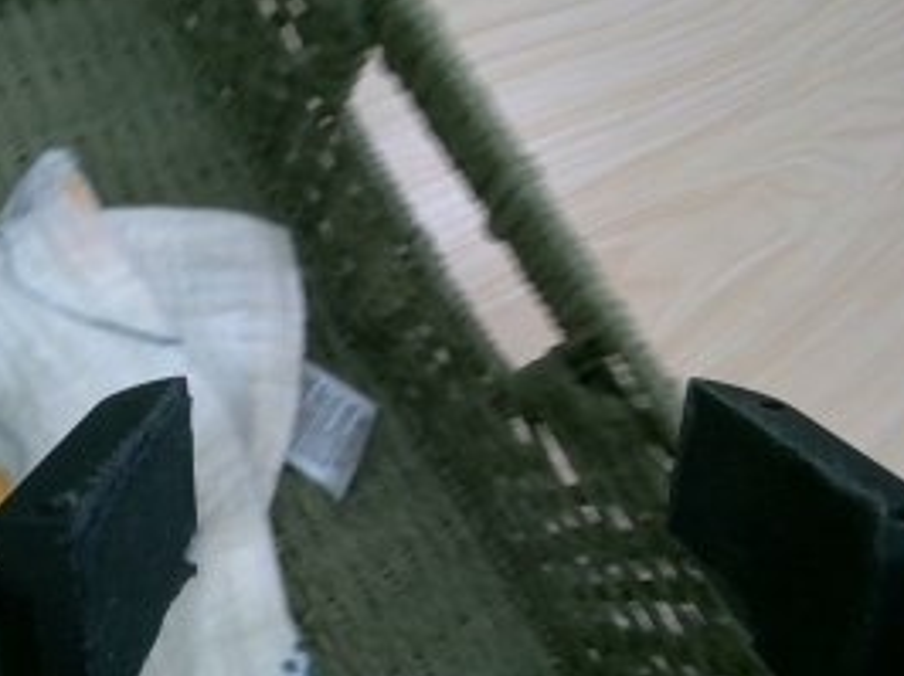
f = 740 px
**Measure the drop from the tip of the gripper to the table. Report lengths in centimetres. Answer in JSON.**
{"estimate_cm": 12.6}

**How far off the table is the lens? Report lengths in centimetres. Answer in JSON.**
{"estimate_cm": 22.9}

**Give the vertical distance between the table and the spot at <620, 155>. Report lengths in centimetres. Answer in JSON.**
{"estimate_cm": 0.0}

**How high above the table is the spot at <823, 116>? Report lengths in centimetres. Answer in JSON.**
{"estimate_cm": 0.0}

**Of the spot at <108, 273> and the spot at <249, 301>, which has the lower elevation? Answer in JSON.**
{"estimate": "spot at <249, 301>"}

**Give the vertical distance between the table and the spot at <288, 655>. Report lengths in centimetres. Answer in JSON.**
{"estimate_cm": 4.1}

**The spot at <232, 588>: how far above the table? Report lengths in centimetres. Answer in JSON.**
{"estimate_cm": 4.4}

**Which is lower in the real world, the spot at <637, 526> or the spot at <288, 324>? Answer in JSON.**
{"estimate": "spot at <288, 324>"}

